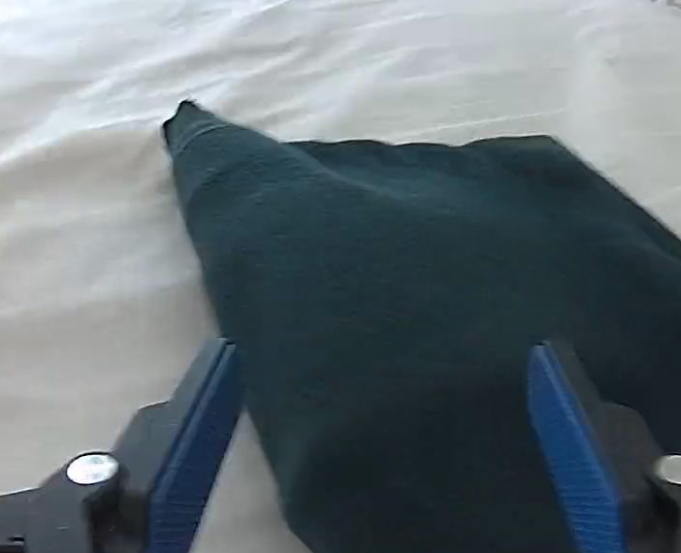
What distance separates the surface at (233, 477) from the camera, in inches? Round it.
8

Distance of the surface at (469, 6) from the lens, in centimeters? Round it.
63

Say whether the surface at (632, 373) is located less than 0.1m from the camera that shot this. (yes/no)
No.

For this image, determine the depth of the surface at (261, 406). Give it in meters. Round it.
0.20

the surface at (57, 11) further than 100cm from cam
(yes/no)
No.

